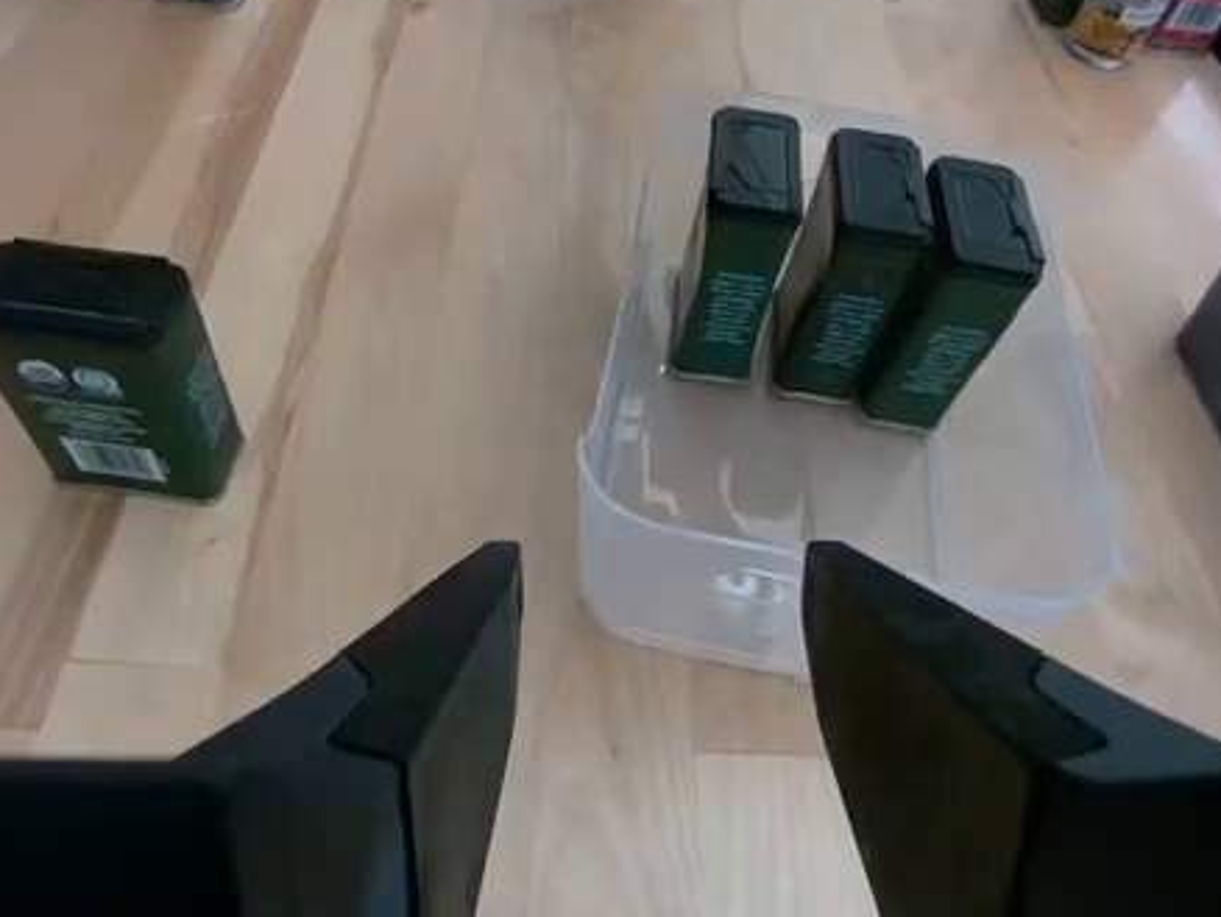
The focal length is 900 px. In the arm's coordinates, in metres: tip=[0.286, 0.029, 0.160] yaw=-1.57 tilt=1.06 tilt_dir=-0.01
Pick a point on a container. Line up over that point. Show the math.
Container: pixel (79, 321)
Spot straight below the gripper: (592, 893)
Error right in the image ≈ -0.140 m
Error up in the image ≈ 0.115 m
Image right, in the arm's axes = (cos(yaw), sin(yaw)) = (cos(-1.57), sin(-1.57)) = (0.001, -1.000)
Image up, in the arm's axes = (-sin(yaw), cos(yaw)) = (1.000, 0.001)
Move = error right × image right + error up × image up = -0.140 × (0.001, -1.000) + 0.115 × (1.000, 0.001) = (0.115, 0.140) m
New position = tip + move = (0.286, 0.029) + (0.115, 0.140) = (0.401, 0.169) m
Distance to move = √(0.115² + 0.140²) = 0.181 m
Lined up already (within 0.02 m)? 0.181 ≥ 0.02, so no
